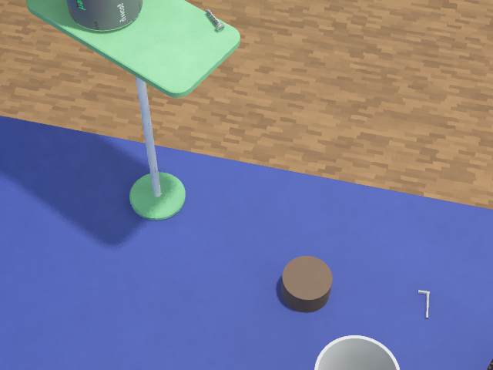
The cap at (306, 284) to the surface at (115, 77), how far? (Unit: metres) Round it. 1.2 m
Looking at this photo, would you say the cap at (306, 284) is nearer to the camera than the surface at (115, 77)? yes
how far is it the surface at (282, 116) to the surface at (465, 190)
(Unit: metres) Round it. 0.4 m
